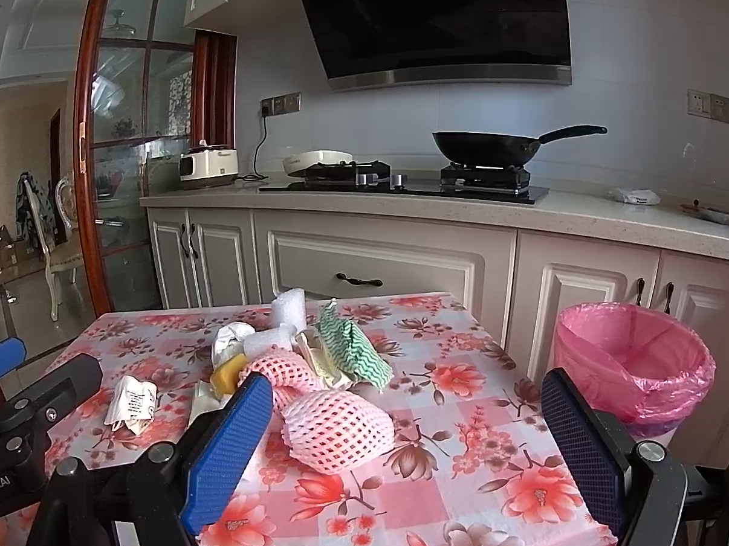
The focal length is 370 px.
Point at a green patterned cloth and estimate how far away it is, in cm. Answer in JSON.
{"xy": [355, 346], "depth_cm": 43.3}
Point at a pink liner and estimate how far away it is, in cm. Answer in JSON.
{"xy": [633, 362], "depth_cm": 53.8}
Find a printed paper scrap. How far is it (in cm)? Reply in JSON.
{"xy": [132, 404], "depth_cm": 32.9}
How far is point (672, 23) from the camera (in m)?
0.79
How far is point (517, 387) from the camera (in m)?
0.47
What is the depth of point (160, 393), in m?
0.42
